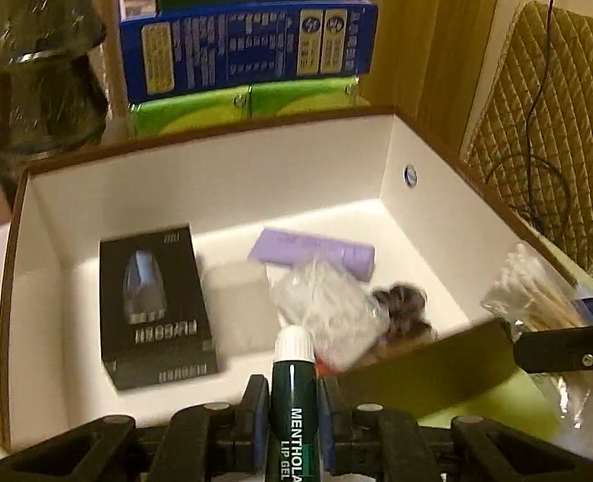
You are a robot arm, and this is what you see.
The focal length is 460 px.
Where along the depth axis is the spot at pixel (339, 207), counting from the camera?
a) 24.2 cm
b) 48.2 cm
b) 48.2 cm
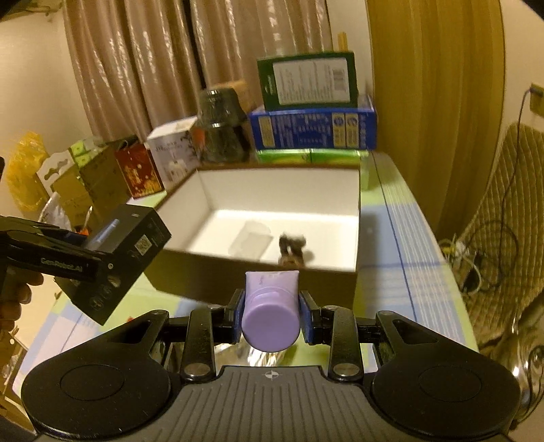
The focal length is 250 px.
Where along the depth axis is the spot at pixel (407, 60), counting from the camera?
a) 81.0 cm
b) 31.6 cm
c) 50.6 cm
c) 50.6 cm
